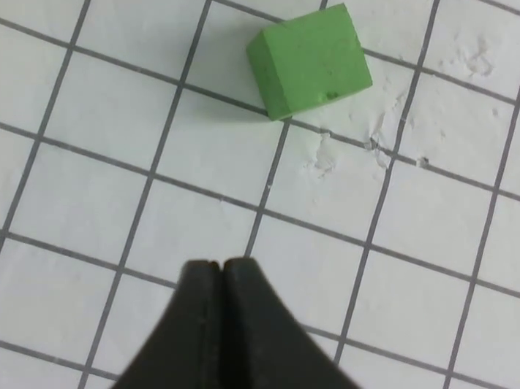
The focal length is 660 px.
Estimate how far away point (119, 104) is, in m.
0.280
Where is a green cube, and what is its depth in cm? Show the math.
Position in the image: (308, 61)
Opposite edges: (254, 80), (360, 43)
Span in the image = √((360 − 254)² + (80 − 43)²) = 112 px
Real span ≈ 4.6 cm
Depth = focal length × real span / span in the image = 660 × 4.6 / 112 = 27.1 cm
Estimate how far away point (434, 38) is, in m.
0.299
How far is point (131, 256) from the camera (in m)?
0.274
